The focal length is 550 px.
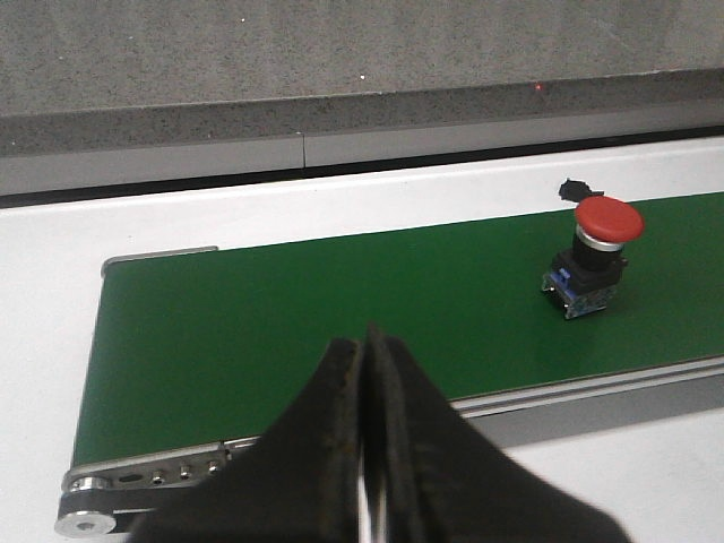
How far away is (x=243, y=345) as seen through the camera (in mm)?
342

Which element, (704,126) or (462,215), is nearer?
(462,215)

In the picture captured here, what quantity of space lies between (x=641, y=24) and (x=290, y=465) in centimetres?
74.4

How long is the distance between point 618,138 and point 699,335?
1.151 feet

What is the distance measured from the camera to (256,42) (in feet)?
1.950

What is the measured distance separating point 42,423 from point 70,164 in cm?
25.5

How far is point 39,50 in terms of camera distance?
1.843ft

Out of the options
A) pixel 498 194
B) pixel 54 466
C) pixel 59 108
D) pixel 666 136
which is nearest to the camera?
pixel 54 466

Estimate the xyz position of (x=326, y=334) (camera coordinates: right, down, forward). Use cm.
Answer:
(-2.3, 5.6, 35.1)

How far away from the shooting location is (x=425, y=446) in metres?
0.075

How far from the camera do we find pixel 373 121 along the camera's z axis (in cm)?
54.7

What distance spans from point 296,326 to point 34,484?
186mm

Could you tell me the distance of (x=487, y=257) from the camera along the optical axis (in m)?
0.404

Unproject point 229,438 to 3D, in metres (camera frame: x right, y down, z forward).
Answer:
(-0.071, 0.102, 0.297)

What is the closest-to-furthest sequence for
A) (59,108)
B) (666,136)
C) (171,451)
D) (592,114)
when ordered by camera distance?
1. (171,451)
2. (59,108)
3. (592,114)
4. (666,136)

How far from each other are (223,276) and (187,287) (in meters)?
0.025

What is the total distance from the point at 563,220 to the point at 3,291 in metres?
0.454

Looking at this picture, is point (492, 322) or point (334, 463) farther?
point (492, 322)

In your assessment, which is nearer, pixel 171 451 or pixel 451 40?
pixel 171 451

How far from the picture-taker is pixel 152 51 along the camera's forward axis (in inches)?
22.38

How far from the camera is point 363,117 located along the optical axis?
0.541 m

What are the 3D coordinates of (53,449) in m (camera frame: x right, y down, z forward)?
(-0.199, 0.131, 0.359)

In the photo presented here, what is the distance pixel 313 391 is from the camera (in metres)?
0.093
